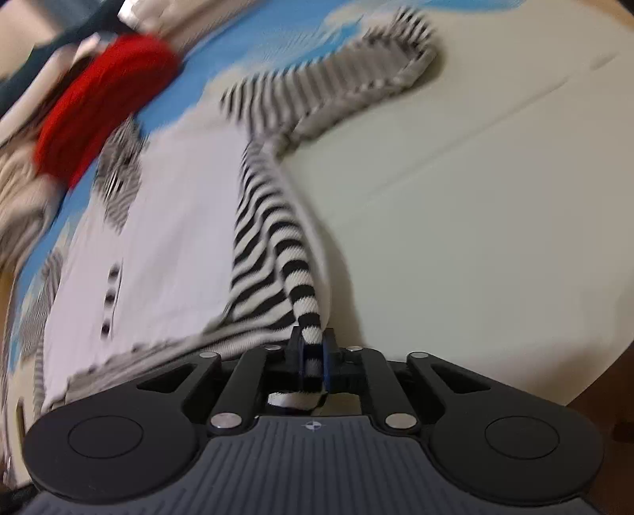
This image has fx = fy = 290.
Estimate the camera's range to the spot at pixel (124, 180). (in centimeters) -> Looks like 43.0 centimeters.
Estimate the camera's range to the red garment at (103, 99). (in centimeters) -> Looks like 60.8 centimeters.
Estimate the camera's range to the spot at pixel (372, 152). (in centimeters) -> Looks like 23.2 centimeters.
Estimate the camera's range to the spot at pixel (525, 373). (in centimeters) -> Looks like 12.4 centimeters.
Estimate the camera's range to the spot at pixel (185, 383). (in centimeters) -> Looks like 7.0 centimeters.
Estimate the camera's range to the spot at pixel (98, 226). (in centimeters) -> Looks like 43.1 centimeters.
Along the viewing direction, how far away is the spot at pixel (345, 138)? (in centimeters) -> I'd estimate 25.3 centimeters.
